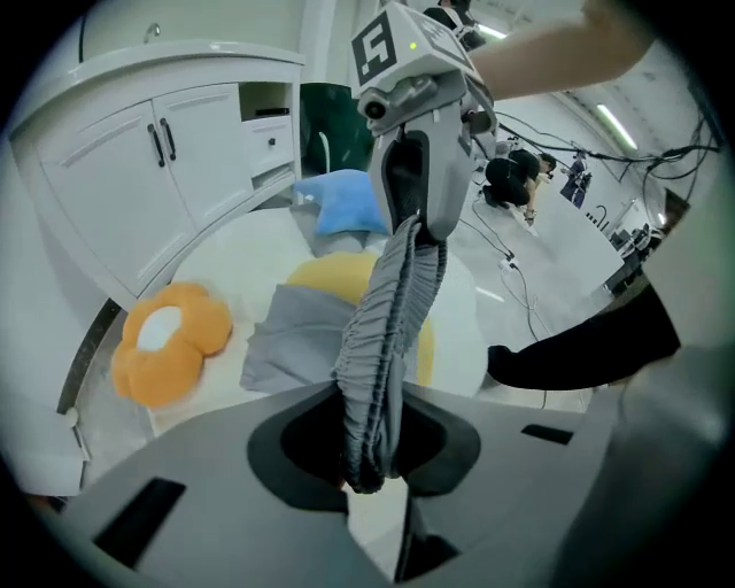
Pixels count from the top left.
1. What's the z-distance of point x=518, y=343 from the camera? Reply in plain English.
Somewhere near 65.7 centimetres.
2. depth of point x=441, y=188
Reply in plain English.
9.1 centimetres, roughly.
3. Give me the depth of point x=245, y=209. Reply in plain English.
About 59.0 centimetres from the camera.
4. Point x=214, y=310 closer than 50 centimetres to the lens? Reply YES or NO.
YES
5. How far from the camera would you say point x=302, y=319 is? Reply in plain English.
About 30.2 centimetres.
